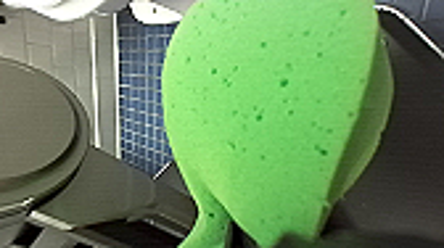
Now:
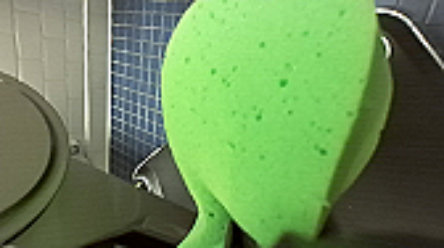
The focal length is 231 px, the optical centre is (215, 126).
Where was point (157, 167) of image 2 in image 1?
[165, 182]
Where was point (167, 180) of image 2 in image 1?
[176, 194]
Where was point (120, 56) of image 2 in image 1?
[127, 80]
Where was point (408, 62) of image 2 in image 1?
[404, 49]
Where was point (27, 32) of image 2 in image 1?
[40, 63]
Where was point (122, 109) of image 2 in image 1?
[131, 130]
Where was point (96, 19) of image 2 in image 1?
[103, 47]
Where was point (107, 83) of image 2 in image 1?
[115, 106]
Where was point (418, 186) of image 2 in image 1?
[433, 174]
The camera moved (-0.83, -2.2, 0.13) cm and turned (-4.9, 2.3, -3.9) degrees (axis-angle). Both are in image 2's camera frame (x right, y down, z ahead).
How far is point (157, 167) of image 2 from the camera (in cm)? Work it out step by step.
Same point in image 1: (165, 182)
Lens distortion: small
With the camera's turn undone = (165, 182) rotated by (4.9, -2.3, 3.9) degrees = (153, 158)
Shift in y = 158 − 167 = -9 px, too small to triangulate
Depth ≈ 56.7 cm
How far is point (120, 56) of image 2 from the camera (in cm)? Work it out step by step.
Same point in image 1: (127, 80)
Lens distortion: small
With the camera's turn undone = (127, 80) rotated by (4.9, -2.3, 3.9) degrees = (118, 52)
Shift in y = 52 − 56 = -4 px, too small to triangulate
Depth ≈ 104.5 cm
